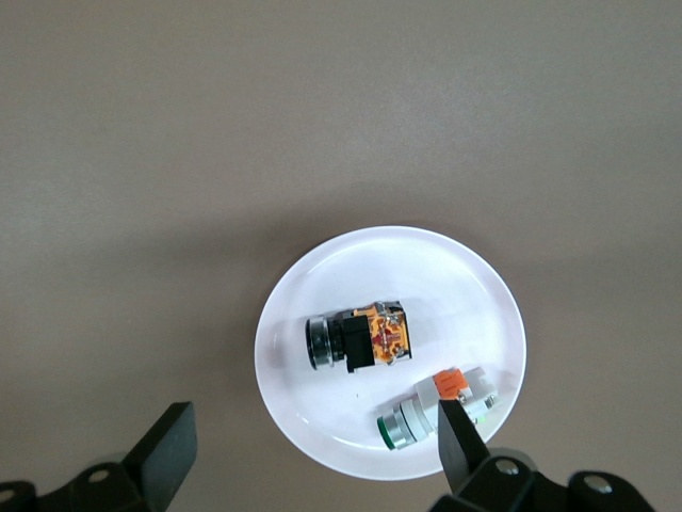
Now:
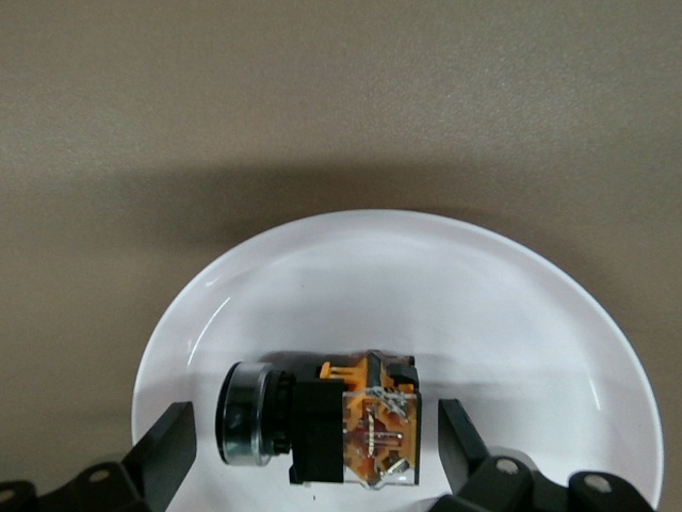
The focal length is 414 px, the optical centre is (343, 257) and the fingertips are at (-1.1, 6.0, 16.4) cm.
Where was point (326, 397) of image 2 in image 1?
[359, 323]
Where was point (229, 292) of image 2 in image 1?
[296, 284]
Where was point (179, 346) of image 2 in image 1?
[275, 316]
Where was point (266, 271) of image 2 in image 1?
[315, 269]
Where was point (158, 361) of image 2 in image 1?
[265, 325]
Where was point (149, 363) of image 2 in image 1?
[261, 327]
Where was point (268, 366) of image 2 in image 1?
[325, 317]
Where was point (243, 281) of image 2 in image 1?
[303, 276]
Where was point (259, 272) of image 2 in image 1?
[311, 270]
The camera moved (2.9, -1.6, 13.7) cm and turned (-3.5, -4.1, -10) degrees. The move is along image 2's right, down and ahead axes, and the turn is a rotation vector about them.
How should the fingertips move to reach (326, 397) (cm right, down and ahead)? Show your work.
Match in image 1: (359, 323)
Lens distortion: small
Corrected for the turn = (359, 323) rotated by (3.5, 4.1, 10) degrees = (379, 302)
Parallax in y = 302 − 397 = -95 px
Pixels from centre = 302 − 257 = 45 px
Depth = (focal length × move down − pixels from centre × move ahead) / parallax = (414 × (-1.6) − 45 × 13.7) / (-95) = (-662.4 − 616.5) / (-95) = -1278.9 / (-95) = 13.5 cm
Right of the camera = (x − centre x) × depth / focal length = (326 − 343) × 13.5 / 414 = -0.6 cm
Down from the camera = (y − centre y) × depth / focal length = (397 − 257) × 13.5 / 414 = 4.6 cm
Offset = (right, down, depth) − fingertips = (-0.6, 4.6, 13.5) − (-1.1, 6.0, 16.4) = (0.5, -1.4, -2.9) cm
Would closing now pinch that exact spot? maybe
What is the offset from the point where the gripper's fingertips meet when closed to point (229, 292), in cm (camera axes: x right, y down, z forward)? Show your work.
Match in image 1: (296, 284)
Lens distortion: small
Corrected for the turn = (296, 284) rotated by (3.5, 4.1, 10) degrees = (324, 253)
Parallax in x = 324 − 229 = 95 px
Pixels from centre = 324 − 343 = -19 px
Depth = (focal length × move right − pixels from centre × move ahead) / parallax = (414 × 2.9 − (-19) × 13.7) / 95 = (1200.6 − (-260.3)) / 95 = 1460.9 / 95 = 15.4 cm
Right of the camera = (x − centre x) × depth / focal length = (229 − 343) × 15.4 / 414 = -4.2 cm
Down from the camera = (y − centre y) × depth / focal length = (292 − 257) × 15.4 / 414 = 1.3 cm
Offset = (right, down, depth) − fingertips = (-4.2, 1.3, 15.4) − (-1.1, 6.0, 16.4) = (-3.1, -4.7, -1.0) cm
Would closing now pinch that exact spot? no
